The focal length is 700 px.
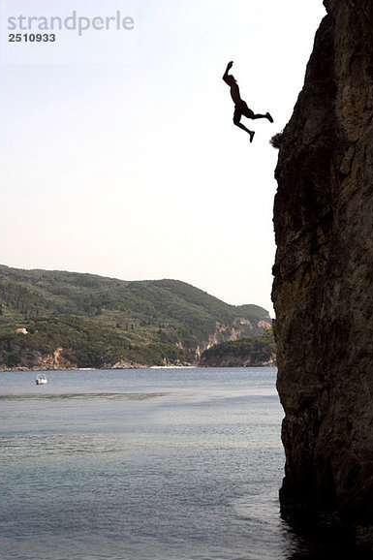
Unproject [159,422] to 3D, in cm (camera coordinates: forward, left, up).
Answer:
(5595, 218, -1151)

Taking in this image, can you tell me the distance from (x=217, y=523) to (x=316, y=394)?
17.0 ft

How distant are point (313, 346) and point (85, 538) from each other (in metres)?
8.51

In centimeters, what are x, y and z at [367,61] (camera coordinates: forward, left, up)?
(1857, -483, 582)

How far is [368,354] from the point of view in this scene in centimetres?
1730

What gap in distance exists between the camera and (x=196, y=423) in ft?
179

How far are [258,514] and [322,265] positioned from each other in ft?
27.0

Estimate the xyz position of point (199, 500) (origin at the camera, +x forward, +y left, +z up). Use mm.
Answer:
(24547, -446, -7792)

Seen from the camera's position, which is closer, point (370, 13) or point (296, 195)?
point (370, 13)

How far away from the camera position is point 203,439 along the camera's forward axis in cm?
4330

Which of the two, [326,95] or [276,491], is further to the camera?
[276,491]

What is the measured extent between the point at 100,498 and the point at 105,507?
1581mm

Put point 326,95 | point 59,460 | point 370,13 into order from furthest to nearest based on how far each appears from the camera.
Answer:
1. point 59,460
2. point 326,95
3. point 370,13

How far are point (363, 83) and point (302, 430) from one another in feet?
32.7

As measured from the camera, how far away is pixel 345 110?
64.7 ft

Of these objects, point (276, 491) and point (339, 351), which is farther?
point (276, 491)

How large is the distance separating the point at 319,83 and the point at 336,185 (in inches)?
138

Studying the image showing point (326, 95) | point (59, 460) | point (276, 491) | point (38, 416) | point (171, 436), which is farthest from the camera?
point (38, 416)

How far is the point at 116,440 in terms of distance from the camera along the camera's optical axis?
43637 mm

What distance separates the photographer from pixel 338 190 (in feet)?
65.2

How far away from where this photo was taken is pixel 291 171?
21990 mm

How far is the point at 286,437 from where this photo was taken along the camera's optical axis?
2150 centimetres

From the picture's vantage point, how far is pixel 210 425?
5249 centimetres
